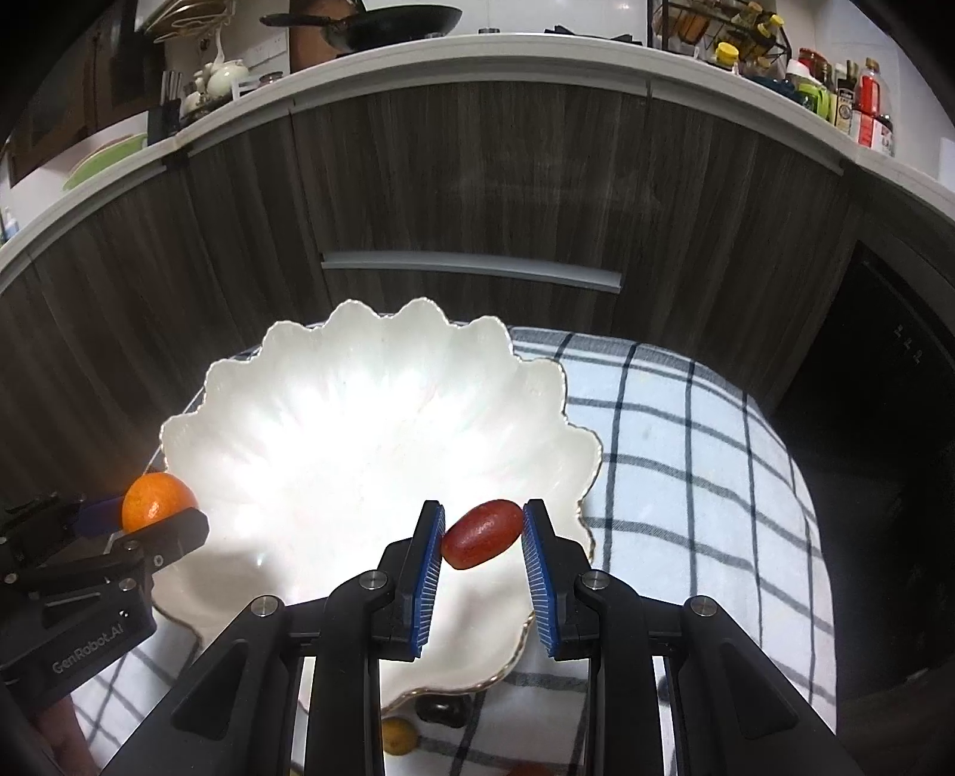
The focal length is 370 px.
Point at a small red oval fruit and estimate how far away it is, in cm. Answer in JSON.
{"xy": [481, 533], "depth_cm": 11.0}
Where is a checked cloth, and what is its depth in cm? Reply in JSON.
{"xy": [687, 430], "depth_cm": 26.9}
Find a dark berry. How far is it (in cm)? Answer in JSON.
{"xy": [442, 711], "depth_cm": 13.5}
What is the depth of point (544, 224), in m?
0.531
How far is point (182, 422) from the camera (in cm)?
20.1
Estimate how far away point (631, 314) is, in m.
0.608
